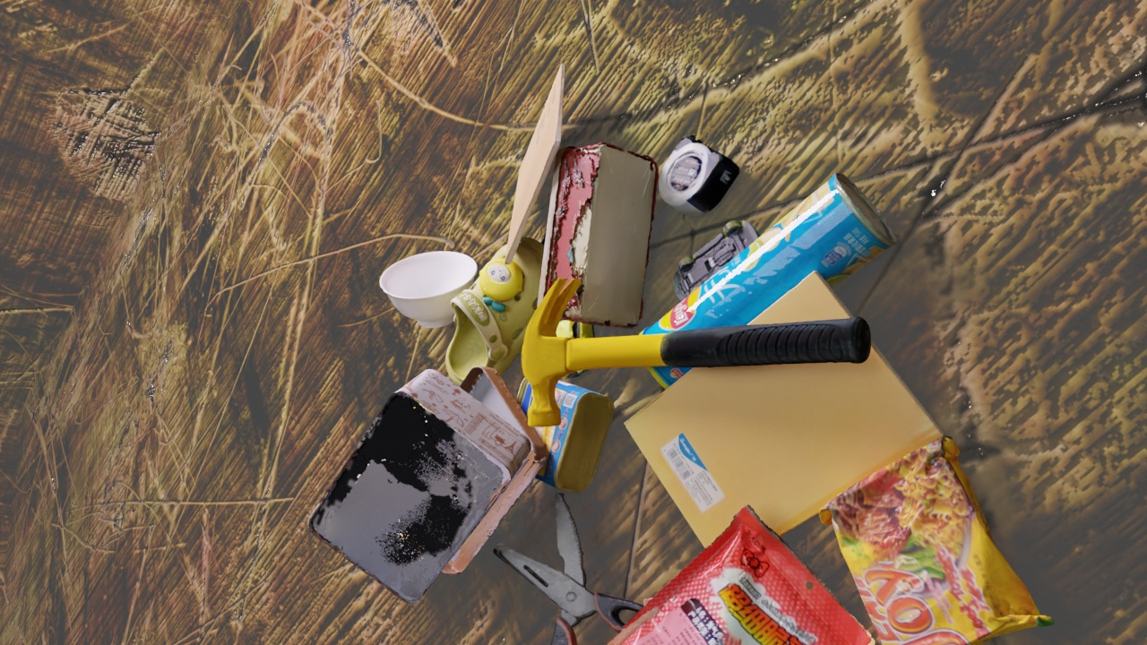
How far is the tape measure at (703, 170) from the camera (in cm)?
76.9
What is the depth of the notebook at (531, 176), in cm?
88.4
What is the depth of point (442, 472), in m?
0.717
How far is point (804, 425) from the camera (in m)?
0.620
